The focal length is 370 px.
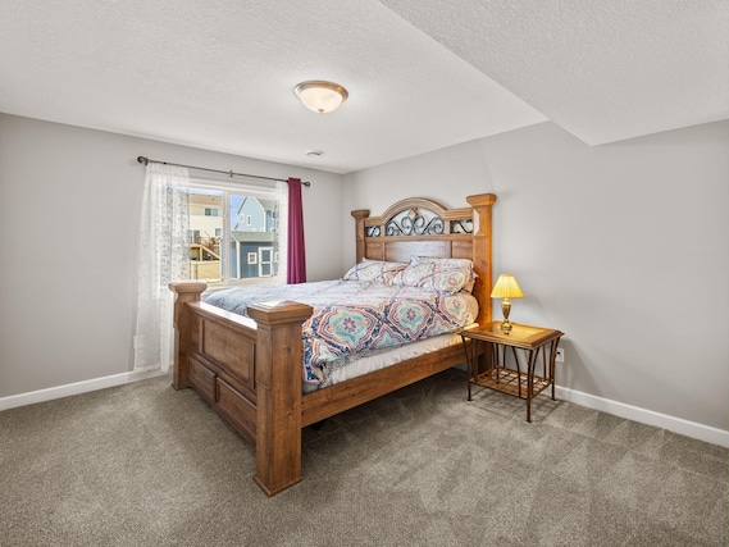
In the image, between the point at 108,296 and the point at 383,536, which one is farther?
the point at 108,296

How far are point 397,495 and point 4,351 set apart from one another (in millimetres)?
3115

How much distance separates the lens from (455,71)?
217 centimetres

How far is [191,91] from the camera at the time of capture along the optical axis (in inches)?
92.5

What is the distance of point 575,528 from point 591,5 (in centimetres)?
206

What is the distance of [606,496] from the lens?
1.87 m

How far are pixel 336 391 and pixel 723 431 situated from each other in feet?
8.01

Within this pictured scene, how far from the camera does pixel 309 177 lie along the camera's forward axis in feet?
15.2

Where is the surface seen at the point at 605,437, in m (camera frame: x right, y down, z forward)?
(1.56, 1.07, 2.45)

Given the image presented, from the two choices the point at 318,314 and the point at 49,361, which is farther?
the point at 49,361

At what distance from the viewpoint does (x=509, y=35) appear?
1419mm

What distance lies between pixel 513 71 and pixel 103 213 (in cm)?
331

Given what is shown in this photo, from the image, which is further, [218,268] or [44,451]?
[218,268]

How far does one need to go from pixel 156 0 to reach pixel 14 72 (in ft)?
4.35

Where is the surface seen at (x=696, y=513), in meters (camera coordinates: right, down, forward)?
(1.53, 1.11, 1.77)

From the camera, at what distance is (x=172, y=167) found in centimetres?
345

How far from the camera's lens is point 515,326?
10.5ft

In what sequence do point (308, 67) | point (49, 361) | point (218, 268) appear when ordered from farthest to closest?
1. point (218, 268)
2. point (49, 361)
3. point (308, 67)

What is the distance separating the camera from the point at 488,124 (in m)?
3.11

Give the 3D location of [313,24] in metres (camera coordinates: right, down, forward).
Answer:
(-0.24, -1.15, 1.69)

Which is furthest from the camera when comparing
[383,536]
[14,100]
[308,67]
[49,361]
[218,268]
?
[218,268]

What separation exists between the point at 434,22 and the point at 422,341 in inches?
80.8

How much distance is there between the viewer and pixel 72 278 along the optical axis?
298 centimetres
